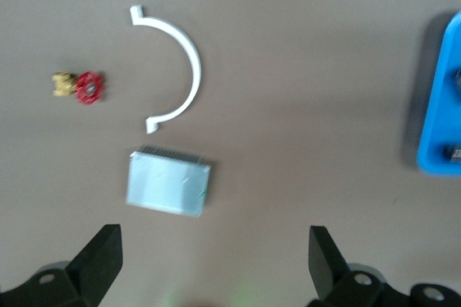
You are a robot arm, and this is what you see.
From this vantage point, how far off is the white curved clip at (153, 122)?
519 millimetres
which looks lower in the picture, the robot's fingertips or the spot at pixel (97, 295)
The spot at pixel (97, 295)
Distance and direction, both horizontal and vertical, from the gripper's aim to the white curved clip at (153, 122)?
Left by 124 millimetres, up by 30 millimetres
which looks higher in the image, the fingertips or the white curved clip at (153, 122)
The white curved clip at (153, 122)
